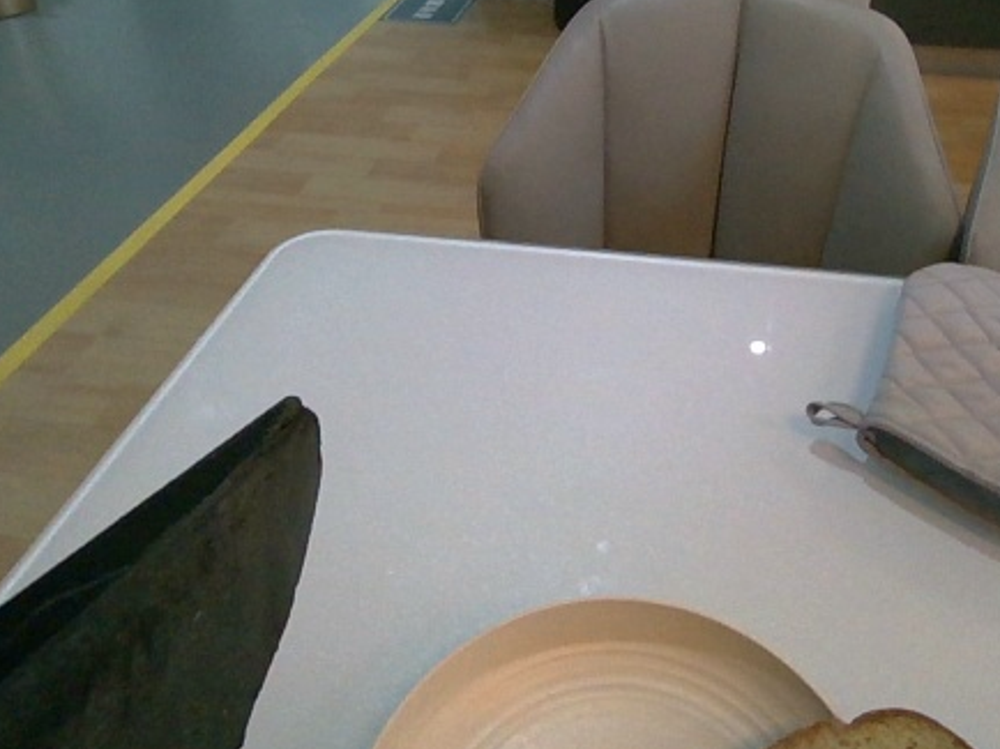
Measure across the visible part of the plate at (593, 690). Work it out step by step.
Physical size: about 18.6 cm
Opposite edges: (411, 691), (814, 691)
Size in pixels = 814 - 411 = 403 px
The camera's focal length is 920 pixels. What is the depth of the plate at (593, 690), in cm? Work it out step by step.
Depth = focal length * physical size / size in pixels = 920 * 18.6 / 403 = 42.5 cm
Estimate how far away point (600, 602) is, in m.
0.462
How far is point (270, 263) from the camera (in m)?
0.779
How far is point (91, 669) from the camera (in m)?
0.063
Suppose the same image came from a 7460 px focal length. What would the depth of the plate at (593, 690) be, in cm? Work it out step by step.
Depth = focal length * physical size / size in pixels = 7460 * 18.6 / 403 = 344.3 cm
